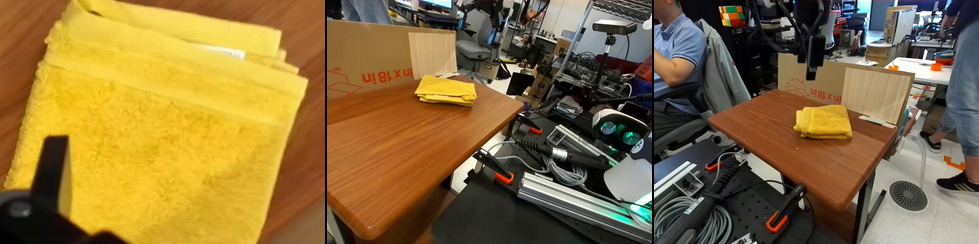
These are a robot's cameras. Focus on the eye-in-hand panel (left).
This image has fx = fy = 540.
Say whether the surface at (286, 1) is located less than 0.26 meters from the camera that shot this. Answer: no
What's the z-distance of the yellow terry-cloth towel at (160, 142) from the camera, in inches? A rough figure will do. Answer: 14 inches
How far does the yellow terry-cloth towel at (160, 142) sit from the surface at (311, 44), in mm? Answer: 133 millimeters
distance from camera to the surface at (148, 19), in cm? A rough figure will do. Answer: 33 centimeters
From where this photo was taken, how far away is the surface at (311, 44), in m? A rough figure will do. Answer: 0.39 meters
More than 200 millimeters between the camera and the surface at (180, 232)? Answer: yes
